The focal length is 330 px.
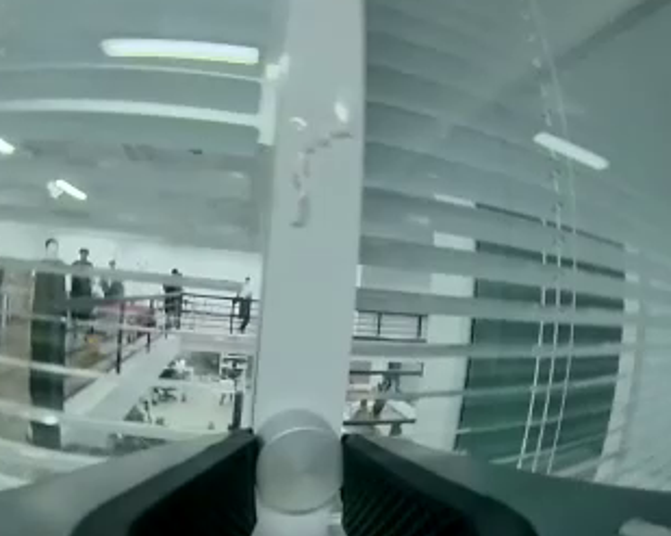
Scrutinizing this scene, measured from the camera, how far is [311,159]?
0.106m

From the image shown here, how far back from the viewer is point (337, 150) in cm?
10.8

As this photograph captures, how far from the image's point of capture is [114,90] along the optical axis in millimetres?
117

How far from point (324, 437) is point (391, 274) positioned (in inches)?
3.50

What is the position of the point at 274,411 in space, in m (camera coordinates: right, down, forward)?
(-0.019, 0.047, 0.100)

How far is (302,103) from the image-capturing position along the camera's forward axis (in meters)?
0.106

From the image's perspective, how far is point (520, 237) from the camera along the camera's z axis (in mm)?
196

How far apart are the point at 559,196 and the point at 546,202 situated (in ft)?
0.054

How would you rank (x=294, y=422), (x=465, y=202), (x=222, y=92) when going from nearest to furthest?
(x=294, y=422) < (x=222, y=92) < (x=465, y=202)

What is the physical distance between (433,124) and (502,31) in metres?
0.121

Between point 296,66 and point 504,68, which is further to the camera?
point 504,68

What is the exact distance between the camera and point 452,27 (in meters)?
0.189

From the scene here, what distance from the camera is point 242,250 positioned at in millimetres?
134

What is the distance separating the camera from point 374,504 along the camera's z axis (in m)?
0.079

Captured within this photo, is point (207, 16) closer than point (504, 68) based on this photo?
Yes

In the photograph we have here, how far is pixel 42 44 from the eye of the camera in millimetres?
103

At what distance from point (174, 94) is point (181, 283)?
3.37 inches

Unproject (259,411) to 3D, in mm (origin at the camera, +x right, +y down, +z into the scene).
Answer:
(-24, 47, 99)

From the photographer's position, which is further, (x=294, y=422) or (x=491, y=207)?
(x=491, y=207)

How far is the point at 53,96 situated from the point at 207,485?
17.0 cm

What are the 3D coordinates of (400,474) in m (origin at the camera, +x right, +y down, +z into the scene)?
(0.016, 0.049, 0.070)

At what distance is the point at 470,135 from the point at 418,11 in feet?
0.290

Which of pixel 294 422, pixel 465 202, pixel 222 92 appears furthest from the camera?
pixel 465 202
